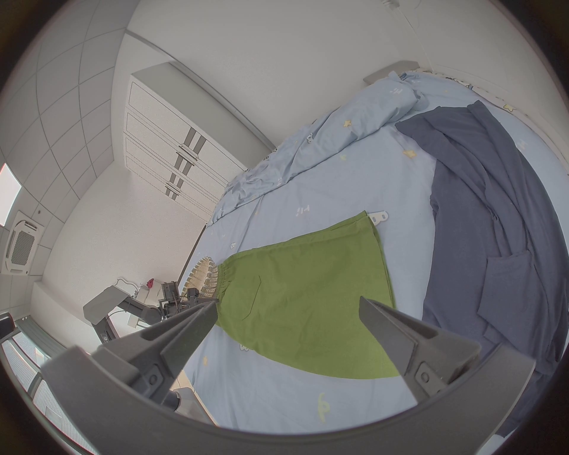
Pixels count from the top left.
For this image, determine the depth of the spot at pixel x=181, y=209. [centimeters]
239.1 centimetres

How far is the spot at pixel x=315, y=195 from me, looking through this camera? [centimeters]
46.4 centimetres

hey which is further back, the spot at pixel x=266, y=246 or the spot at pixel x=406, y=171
the spot at pixel x=266, y=246

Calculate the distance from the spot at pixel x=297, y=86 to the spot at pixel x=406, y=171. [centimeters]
138.9 centimetres

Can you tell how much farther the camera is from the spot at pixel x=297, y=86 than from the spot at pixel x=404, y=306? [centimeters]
88.9 centimetres

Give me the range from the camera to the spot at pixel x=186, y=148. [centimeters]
126.1 centimetres

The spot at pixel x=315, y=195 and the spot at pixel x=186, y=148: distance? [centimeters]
150.0 centimetres

